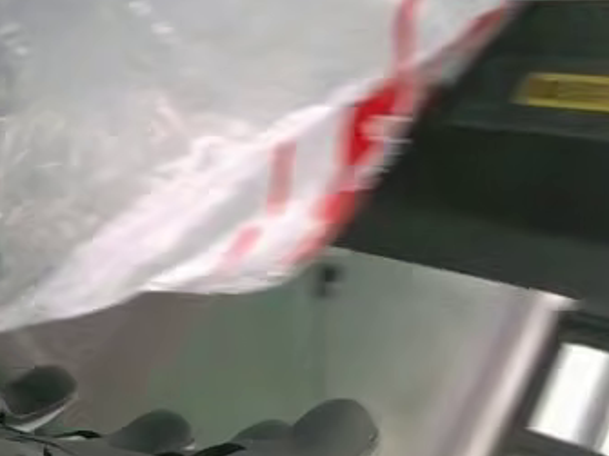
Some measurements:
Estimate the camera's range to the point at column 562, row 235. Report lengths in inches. about 12.4 inches
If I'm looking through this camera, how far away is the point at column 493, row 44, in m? about 0.395 meters
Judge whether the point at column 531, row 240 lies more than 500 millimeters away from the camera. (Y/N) N
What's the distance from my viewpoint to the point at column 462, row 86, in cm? about 38.2 centimeters
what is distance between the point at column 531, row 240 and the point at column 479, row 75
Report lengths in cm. about 9.9 centimeters
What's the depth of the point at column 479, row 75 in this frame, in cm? about 38.4 centimeters
